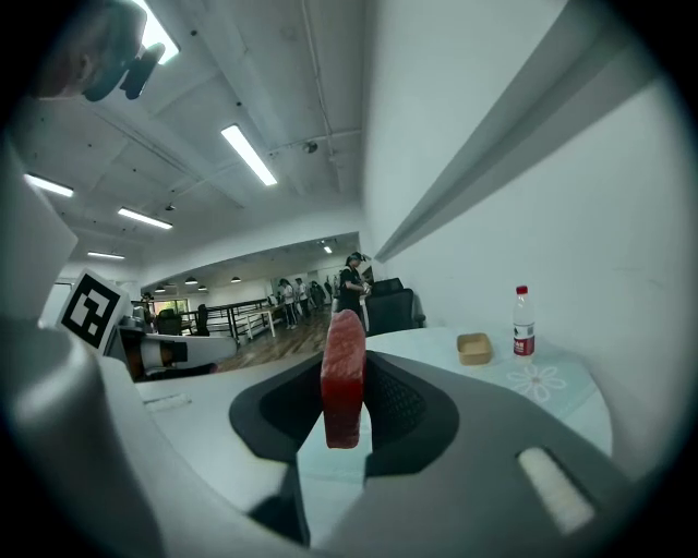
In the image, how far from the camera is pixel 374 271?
11.417 feet

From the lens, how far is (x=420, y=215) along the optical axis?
1172mm

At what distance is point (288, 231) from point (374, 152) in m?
2.484

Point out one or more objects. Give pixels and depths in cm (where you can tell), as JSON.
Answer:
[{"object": "tan bowl", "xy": [474, 347], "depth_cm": 50.1}, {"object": "red-capped bottle", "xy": [526, 322]}]

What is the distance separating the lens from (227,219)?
3.424 meters

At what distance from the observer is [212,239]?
11.212 ft

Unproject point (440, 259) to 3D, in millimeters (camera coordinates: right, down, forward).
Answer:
(643, -110, 1089)

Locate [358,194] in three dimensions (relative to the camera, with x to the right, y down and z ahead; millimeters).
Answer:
(186, -1768, 3393)

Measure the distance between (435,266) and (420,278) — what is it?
0.332 m

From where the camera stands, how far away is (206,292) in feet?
15.808

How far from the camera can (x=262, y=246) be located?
11.136ft

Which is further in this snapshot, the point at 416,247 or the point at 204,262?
the point at 204,262

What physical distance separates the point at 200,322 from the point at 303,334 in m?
2.516

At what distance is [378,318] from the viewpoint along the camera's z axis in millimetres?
1655

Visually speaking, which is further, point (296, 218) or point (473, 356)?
point (296, 218)

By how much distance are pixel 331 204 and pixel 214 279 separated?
4862mm

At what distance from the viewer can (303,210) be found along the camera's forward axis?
11.173 feet

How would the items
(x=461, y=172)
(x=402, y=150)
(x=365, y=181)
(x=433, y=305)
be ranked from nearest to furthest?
(x=461, y=172)
(x=402, y=150)
(x=433, y=305)
(x=365, y=181)
